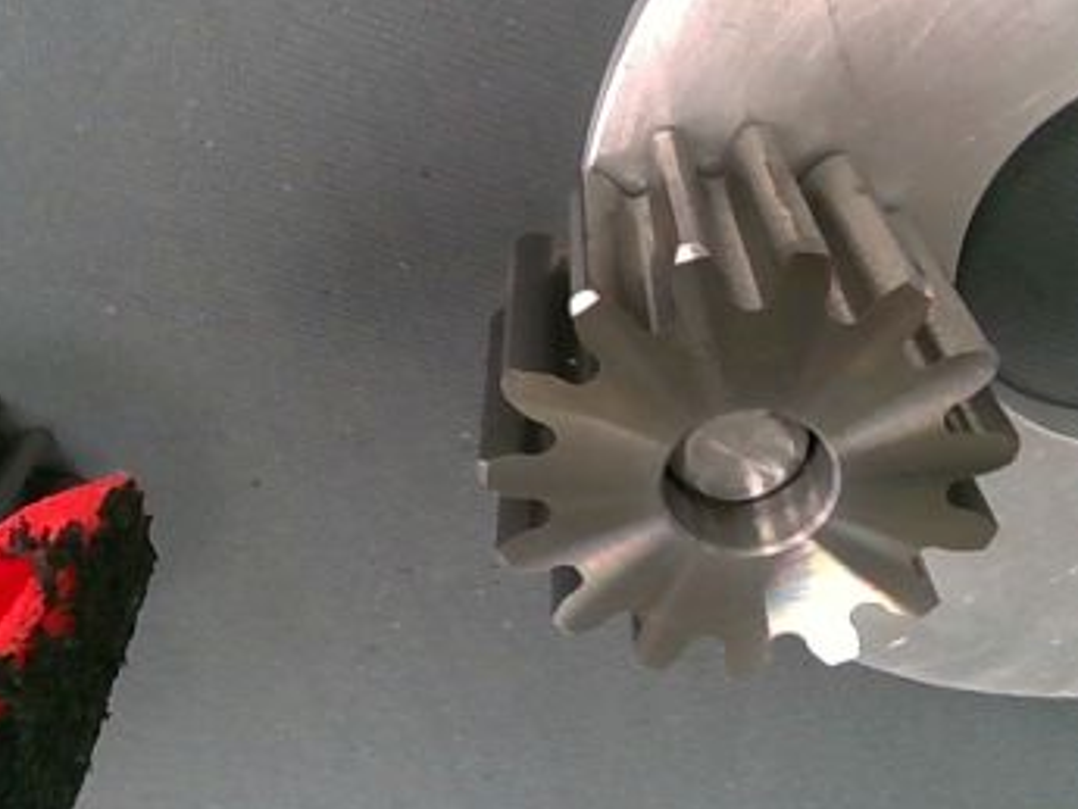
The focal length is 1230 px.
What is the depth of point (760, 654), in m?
0.12
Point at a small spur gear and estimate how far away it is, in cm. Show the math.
Pixel: (745, 413)
Edge pixels: (572, 234), (880, 604)
Apparent span = √((880 - 572)² + (604 - 234)²) = 481 px
Real span ≈ 4.7 cm
Depth = focal length · real span / apparent span = 1230 · 4.7 / 481 = 12.0 cm
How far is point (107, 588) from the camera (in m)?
0.09
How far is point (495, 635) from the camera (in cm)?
17.6
